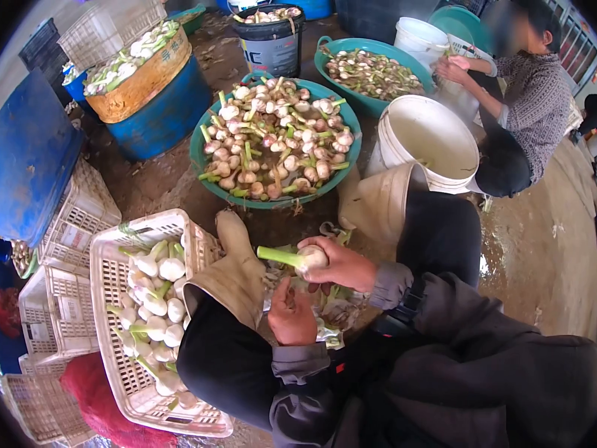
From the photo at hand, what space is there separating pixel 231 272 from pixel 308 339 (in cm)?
24.2

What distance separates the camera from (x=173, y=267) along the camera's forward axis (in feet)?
1.528

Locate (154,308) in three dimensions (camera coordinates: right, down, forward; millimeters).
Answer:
(-328, 188, 415)

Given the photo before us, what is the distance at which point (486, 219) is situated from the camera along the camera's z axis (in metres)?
0.715

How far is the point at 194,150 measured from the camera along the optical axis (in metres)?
0.639

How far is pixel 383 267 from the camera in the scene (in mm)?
324

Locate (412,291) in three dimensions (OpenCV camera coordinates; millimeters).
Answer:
(169, 100, 299)

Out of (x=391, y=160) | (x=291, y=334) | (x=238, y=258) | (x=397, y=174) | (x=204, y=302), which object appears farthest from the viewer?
(x=238, y=258)

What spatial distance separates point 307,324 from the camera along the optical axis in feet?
1.002

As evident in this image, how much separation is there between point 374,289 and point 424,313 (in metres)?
0.090

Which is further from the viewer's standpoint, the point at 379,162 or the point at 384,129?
the point at 379,162

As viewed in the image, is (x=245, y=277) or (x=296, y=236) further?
(x=296, y=236)

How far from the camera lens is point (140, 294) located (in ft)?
1.430

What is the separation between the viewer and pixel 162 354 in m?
0.397

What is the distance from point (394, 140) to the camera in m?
0.466

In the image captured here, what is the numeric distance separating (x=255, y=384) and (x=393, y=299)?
239 mm

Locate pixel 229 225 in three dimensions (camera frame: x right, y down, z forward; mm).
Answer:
(-196, 5, 632)

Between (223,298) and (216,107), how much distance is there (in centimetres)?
64.6

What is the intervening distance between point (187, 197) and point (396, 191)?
26.64 inches

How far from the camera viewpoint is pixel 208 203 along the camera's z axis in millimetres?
736

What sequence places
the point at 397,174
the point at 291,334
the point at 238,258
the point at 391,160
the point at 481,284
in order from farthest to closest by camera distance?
the point at 481,284
the point at 238,258
the point at 391,160
the point at 397,174
the point at 291,334

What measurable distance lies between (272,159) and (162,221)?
0.361 m

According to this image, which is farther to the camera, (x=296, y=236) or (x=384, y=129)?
(x=296, y=236)
